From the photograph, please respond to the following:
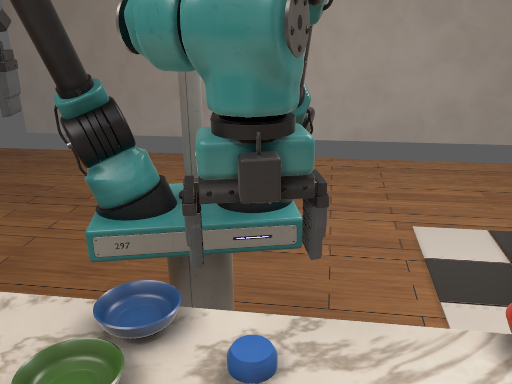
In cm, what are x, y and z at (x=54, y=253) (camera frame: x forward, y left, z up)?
(267.9, 115.1, -35.1)

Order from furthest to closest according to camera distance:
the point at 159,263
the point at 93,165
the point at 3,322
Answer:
the point at 159,263 > the point at 93,165 > the point at 3,322

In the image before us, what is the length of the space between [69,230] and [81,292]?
31.21 inches

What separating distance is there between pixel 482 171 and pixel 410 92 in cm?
118.8

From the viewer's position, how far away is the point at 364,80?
4.773m

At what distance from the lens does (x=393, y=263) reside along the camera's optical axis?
2.519 metres

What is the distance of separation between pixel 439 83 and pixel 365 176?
153.5 cm

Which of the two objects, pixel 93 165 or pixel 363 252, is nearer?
pixel 93 165

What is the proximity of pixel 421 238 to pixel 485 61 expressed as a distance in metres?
2.649

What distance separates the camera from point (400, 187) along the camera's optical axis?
363.2cm

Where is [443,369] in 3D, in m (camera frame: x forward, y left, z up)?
(0.476, -0.191, -0.180)

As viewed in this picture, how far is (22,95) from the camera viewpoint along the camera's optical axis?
5426mm

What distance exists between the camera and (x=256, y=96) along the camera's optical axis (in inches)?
13.53

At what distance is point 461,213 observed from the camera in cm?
314.1

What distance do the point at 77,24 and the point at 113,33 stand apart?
1.345 ft

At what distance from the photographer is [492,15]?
172.88 inches

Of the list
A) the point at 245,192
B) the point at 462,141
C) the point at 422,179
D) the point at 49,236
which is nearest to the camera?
the point at 245,192

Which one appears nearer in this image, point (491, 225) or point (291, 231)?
point (291, 231)

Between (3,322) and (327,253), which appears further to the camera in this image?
(327,253)

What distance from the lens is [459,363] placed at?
48.4 centimetres

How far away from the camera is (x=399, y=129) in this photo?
16.036ft

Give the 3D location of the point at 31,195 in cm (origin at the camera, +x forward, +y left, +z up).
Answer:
(357.3, 171.1, -2.7)

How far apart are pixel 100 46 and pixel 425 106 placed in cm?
349.6
